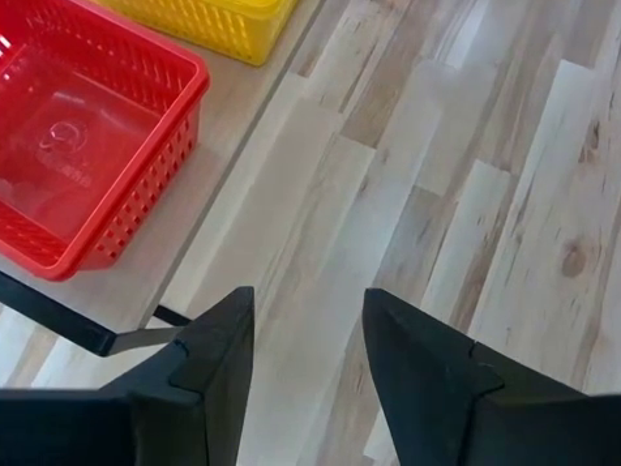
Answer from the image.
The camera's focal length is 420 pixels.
Operator: Taking max over x of the image's centre point and the red basket @ x=30, y=99, which would be picked, the object or the centre?
Robot: the centre
Operator: If air were blown at the red basket @ x=30, y=99 from the photo's middle outward, which way would the red basket @ x=30, y=99 be pushed, right or left?
Robot: left
